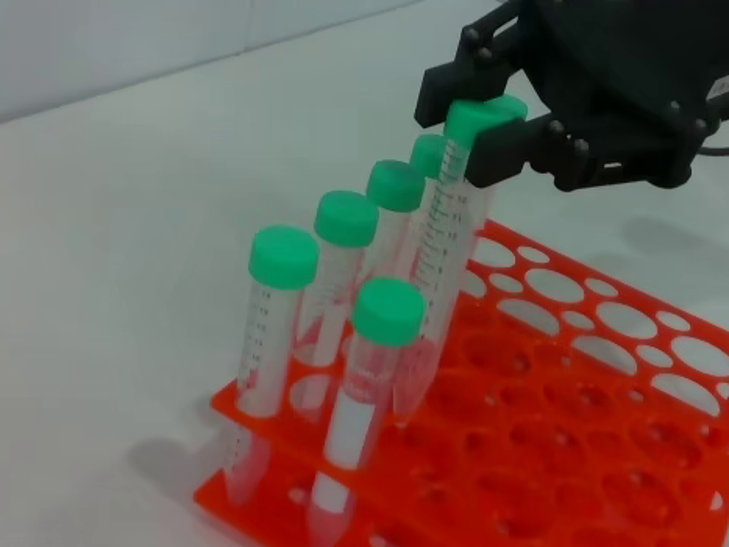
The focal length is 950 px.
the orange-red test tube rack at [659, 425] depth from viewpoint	374 millimeters
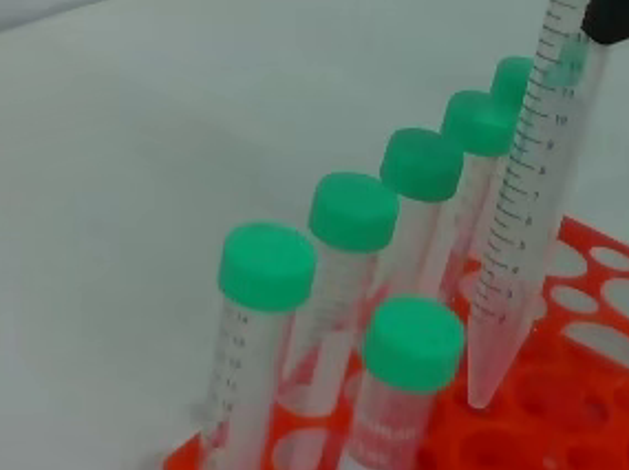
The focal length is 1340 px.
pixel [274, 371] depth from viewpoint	287 millimeters
